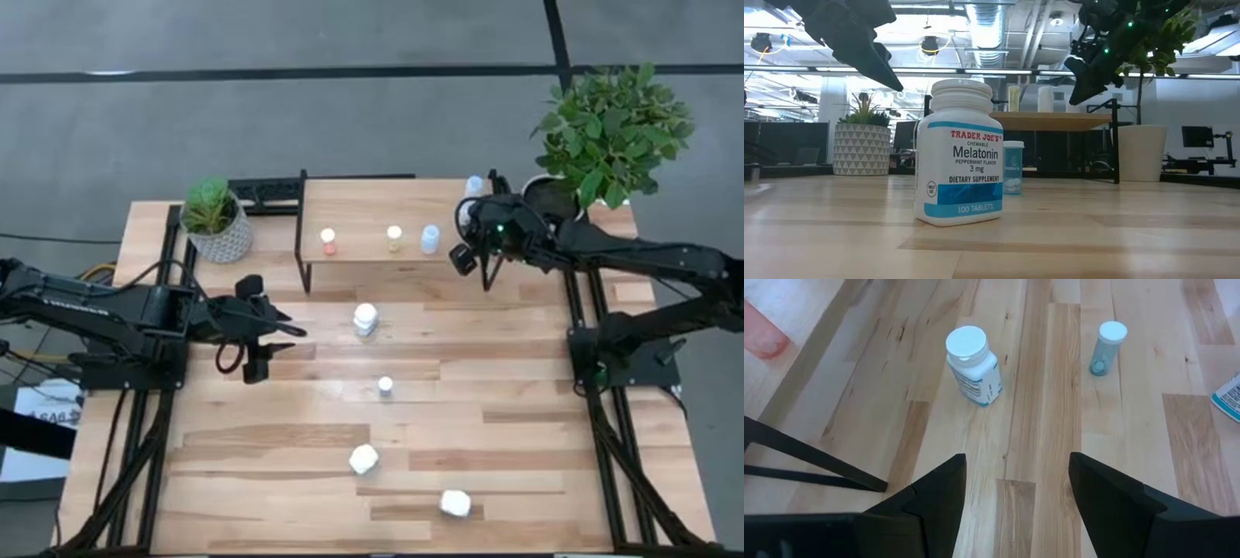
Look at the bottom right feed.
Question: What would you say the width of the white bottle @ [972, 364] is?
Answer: roughly 47 mm

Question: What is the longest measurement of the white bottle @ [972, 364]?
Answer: roughly 90 mm

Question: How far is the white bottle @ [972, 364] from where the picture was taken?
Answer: roughly 237 mm

